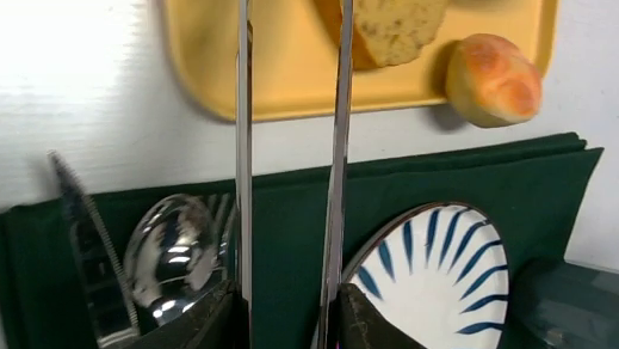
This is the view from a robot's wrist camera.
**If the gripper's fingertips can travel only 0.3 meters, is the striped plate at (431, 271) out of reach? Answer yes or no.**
no

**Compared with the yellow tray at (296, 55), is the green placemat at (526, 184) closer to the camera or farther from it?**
farther

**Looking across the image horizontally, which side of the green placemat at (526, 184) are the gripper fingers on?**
left

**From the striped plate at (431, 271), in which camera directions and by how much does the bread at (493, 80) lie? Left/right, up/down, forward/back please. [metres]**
right: 0.021, up: 0.116, back: 0.060

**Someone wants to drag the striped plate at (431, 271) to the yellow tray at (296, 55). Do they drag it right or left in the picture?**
left

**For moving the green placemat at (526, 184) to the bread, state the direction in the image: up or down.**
up

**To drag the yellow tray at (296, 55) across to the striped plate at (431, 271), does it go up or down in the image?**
down

